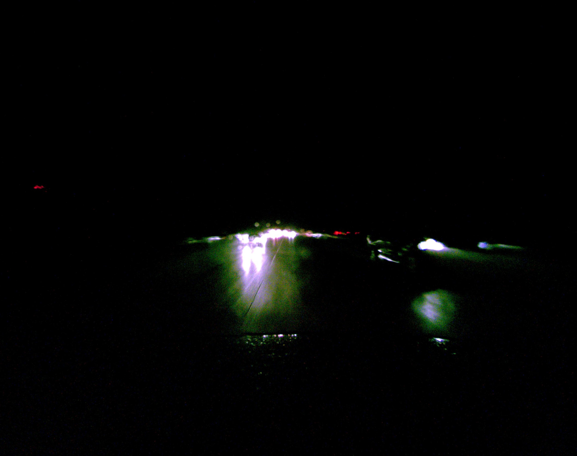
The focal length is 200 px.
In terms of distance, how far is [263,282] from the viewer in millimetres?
1160

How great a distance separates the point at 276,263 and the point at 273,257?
2.81 metres

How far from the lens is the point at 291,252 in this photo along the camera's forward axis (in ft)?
55.0

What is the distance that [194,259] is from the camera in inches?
541

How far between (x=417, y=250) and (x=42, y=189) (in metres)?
27.1

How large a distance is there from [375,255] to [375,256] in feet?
0.58

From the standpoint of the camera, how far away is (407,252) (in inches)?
338

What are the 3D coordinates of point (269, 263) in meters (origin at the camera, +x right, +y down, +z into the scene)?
(-1.09, 1.78, 10.79)

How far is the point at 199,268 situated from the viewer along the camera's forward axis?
1013 cm

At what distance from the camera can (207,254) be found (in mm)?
16655

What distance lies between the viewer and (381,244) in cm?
925

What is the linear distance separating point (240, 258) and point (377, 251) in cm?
839

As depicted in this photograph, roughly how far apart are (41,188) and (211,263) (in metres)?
18.2

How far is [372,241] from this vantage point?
9.80 m

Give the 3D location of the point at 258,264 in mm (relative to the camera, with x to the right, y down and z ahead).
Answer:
(-1667, 1818, 10803)

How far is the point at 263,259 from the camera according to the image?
1282 centimetres

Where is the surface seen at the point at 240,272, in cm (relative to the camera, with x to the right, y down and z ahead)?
(-213, 184, 882)

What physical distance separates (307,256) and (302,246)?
956cm
